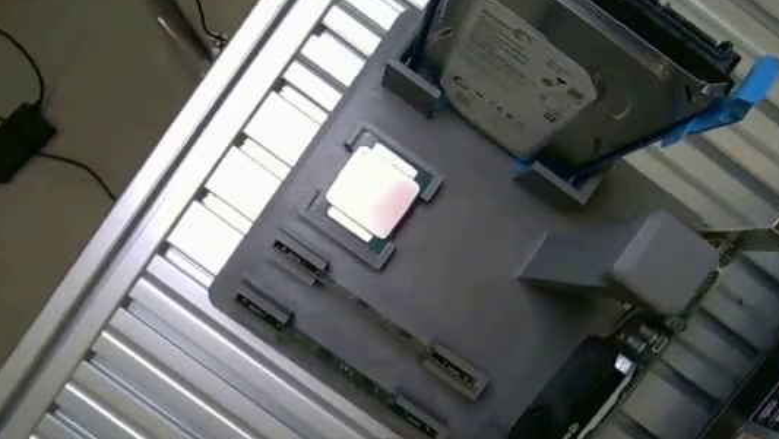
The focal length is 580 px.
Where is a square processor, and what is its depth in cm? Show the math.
Location: (371, 190)
Edges: (339, 173), (404, 216)
Span in the image = √((404 - 339)² + (216 - 173)²) = 78 px
True span ≈ 4.3 cm
Depth = focal length · true span / span in the image = 580 · 4.3 / 78 = 32.0 cm
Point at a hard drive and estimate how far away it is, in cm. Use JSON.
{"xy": [573, 68], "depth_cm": 21.5}
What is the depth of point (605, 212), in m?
0.334
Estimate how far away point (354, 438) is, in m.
0.349
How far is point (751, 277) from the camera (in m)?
0.342
